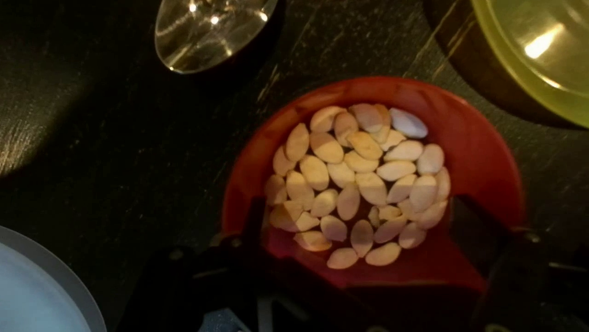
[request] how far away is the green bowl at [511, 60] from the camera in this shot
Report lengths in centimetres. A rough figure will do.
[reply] 15 centimetres.
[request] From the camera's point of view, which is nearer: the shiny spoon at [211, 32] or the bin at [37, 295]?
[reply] The shiny spoon.
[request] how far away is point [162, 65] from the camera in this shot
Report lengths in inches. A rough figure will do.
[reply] 7 inches.
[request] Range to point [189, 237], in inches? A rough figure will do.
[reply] 8 inches.
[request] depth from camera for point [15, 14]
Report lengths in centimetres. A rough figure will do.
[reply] 16 centimetres.
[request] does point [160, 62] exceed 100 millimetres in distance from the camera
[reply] Yes.
